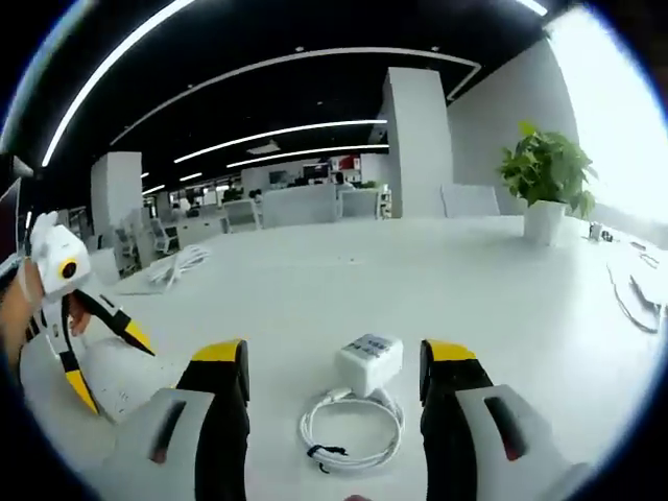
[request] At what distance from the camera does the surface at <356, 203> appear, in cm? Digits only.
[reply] 229.2
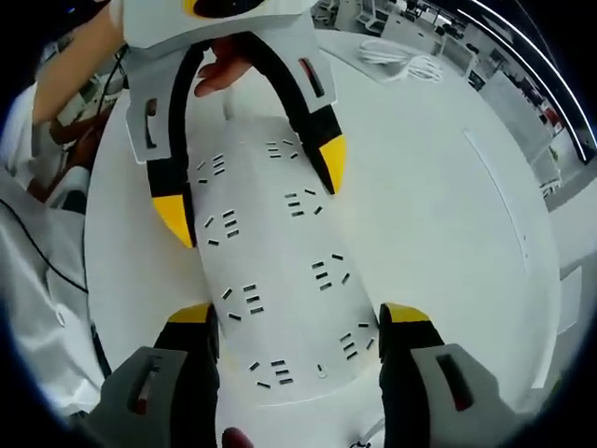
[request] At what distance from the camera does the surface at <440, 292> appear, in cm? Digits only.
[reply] 13.8
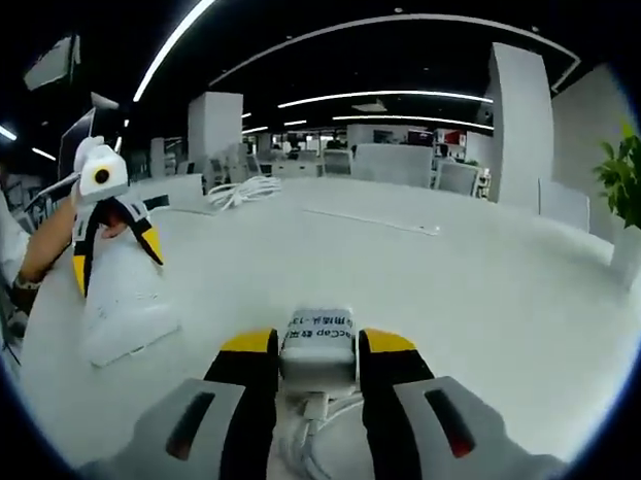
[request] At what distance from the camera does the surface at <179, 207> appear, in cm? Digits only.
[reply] 52.6
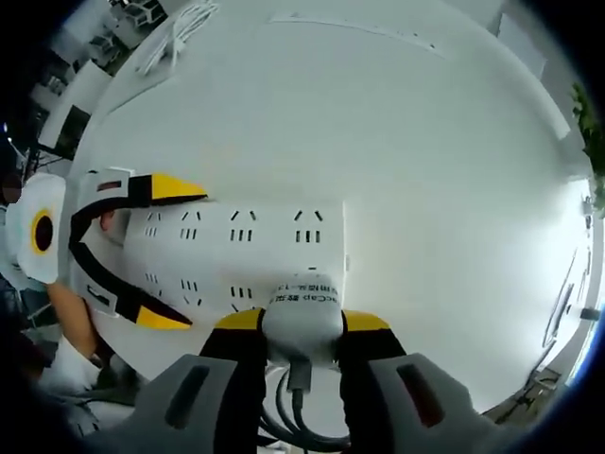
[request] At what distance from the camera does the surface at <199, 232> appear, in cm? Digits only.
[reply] 13.6
